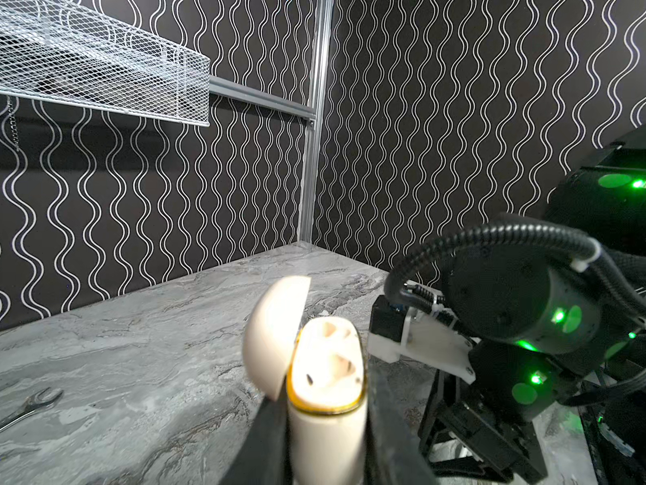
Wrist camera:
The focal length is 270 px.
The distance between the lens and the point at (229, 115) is 65.7 cm.
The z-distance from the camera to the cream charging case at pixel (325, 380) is 7.1 cm.
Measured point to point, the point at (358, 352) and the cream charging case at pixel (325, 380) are 1.2 cm apart.
